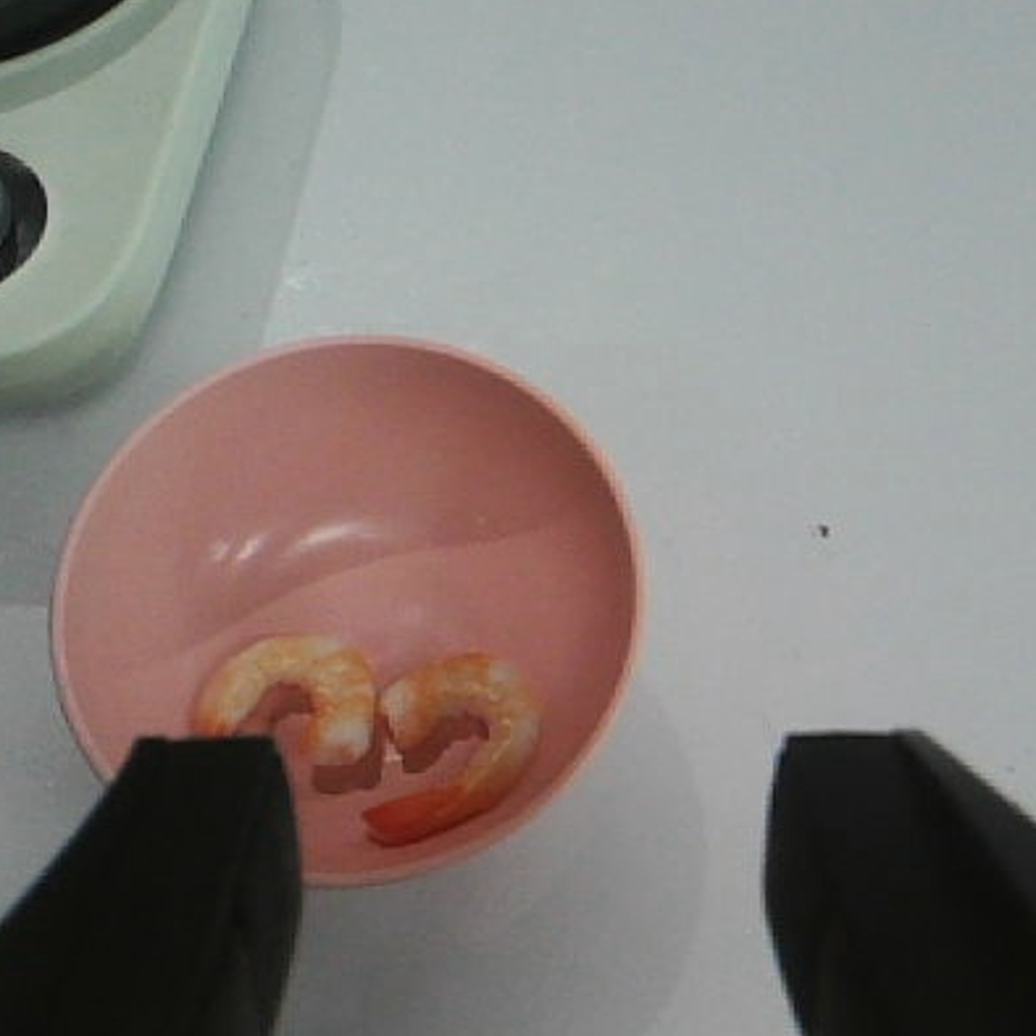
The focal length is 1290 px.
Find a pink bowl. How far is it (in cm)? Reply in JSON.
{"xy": [379, 493], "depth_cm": 35.2}
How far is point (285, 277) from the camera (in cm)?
40.9
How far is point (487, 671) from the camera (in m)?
0.334
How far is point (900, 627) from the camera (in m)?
0.355
